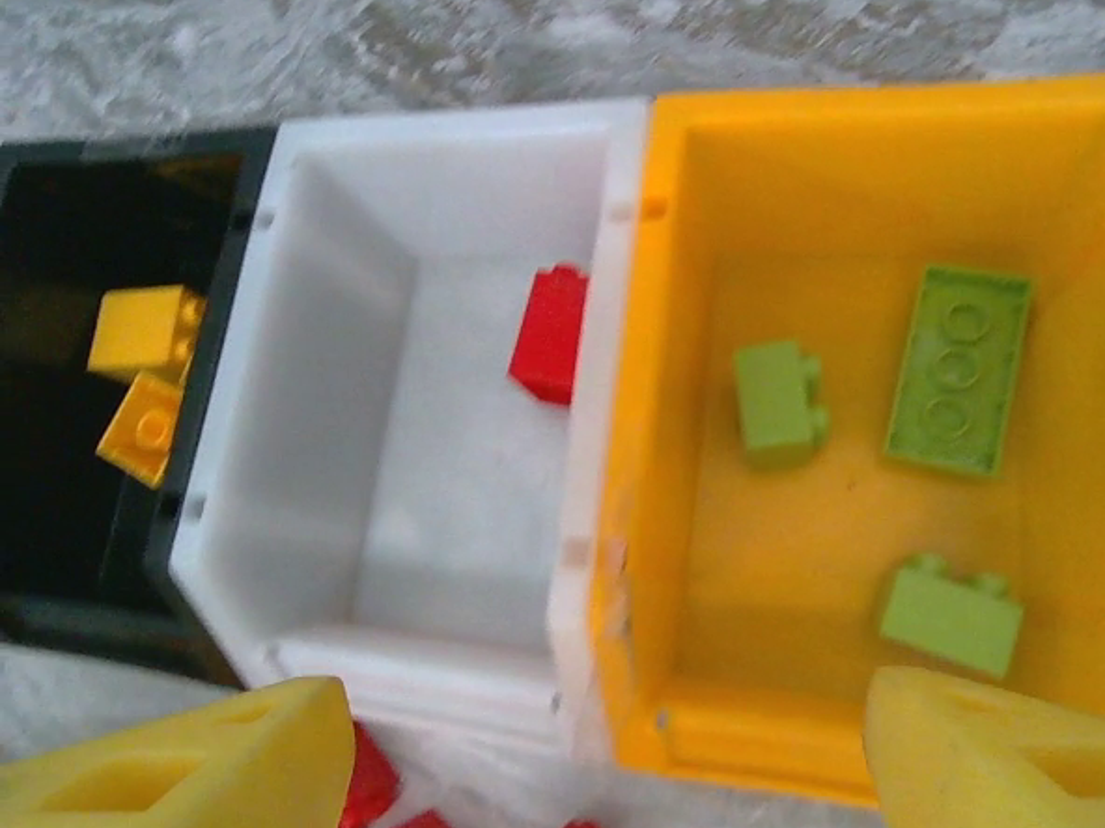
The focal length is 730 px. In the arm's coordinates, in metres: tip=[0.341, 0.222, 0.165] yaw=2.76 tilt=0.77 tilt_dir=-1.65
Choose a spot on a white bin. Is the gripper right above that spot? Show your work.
White bin: pixel (448, 133)
Spot straight below the gripper: (734, 672)
Offset right in the picture: about -0.063 m
Offset up in the picture: about 0.151 m
Picture right, in the arm's axes = (cos(yaw), sin(yaw)) = (cos(2.76), sin(2.76)) = (-0.928, 0.372)
Picture up, in the arm's axes = (-sin(yaw), cos(yaw)) = (-0.372, -0.928)
Move = offset right * picture right + offset up * picture up = -0.063 * (-0.928, 0.372) + 0.151 * (-0.372, -0.928) = (0.002, -0.164) m
Goal = tip + move = (0.341, 0.222) + (0.002, -0.164) = (0.343, 0.058) m
Length of the move = sqrt(0.002^2 + (-0.164)^2) = 0.164 m
Lined up (within 0.02 m)? 0.164 >= 0.02, so no
